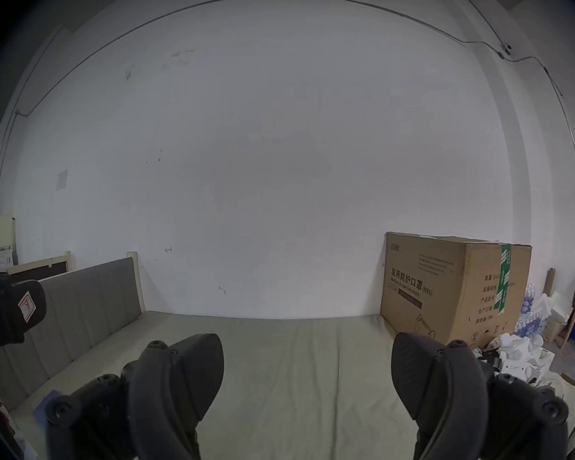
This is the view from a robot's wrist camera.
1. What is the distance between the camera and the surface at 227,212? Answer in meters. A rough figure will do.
1.06 meters
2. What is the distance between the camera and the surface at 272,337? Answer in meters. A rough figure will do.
0.86 meters
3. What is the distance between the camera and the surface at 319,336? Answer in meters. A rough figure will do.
0.86 meters
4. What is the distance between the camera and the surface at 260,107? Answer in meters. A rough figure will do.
1.05 meters
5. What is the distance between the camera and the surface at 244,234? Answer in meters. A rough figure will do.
1.06 meters
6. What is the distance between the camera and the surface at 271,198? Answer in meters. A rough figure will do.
1.06 meters
